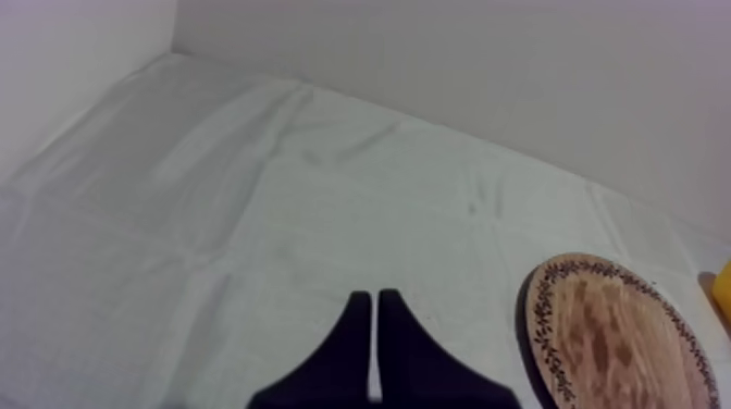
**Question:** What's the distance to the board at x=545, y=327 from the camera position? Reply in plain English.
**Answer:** Estimated at 38.4 cm.

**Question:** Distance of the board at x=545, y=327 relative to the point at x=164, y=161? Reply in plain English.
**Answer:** About 43.7 cm, straight-line.

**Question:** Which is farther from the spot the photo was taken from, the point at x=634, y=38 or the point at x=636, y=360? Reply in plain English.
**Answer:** Looks like the point at x=634, y=38.

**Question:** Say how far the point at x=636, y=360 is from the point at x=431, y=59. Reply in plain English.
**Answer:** About 52.5 cm, straight-line.

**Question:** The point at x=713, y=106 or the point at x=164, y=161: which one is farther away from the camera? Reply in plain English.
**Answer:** Farther: the point at x=713, y=106

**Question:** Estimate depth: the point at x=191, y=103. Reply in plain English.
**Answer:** Depth: 52.3 cm.

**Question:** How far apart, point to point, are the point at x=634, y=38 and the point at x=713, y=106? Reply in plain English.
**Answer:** My estimate is 25.2 cm.

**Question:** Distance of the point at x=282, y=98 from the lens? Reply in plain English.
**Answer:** 59.8 cm or so.

